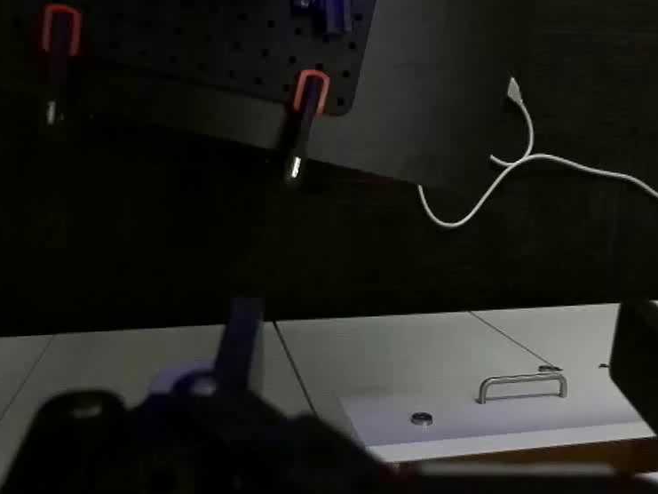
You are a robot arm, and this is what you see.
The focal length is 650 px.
The camera is separated from pixel (467, 265) by 1.54 metres.
The camera depth at pixel (122, 199) is 1.33 metres.
The camera is separated from pixel (654, 166) by 1.60 metres.
The camera sees pixel (245, 52) at a depth of 0.58 metres.
